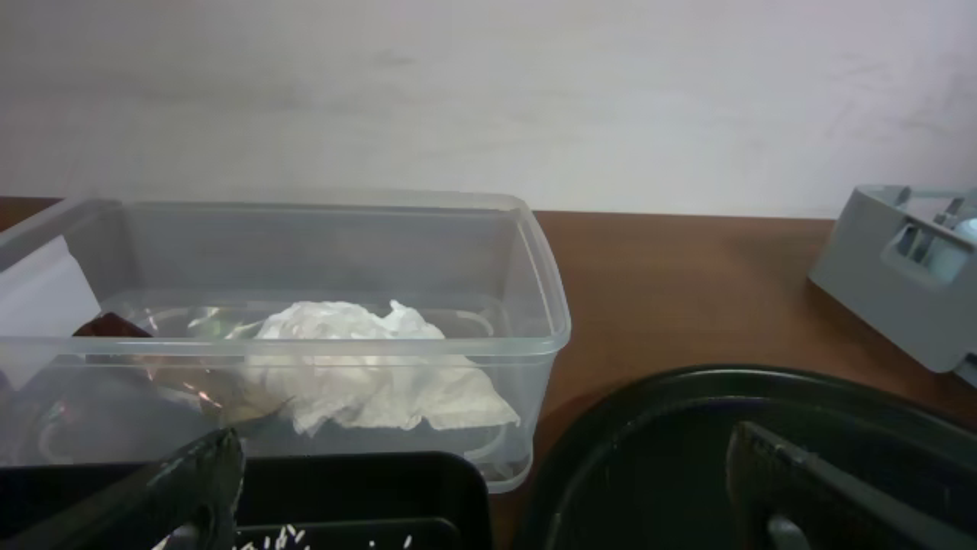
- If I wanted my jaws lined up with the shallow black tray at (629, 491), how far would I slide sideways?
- My estimate is 8.1 cm to the right.
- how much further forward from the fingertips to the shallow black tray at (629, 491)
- 13.0 cm or so.
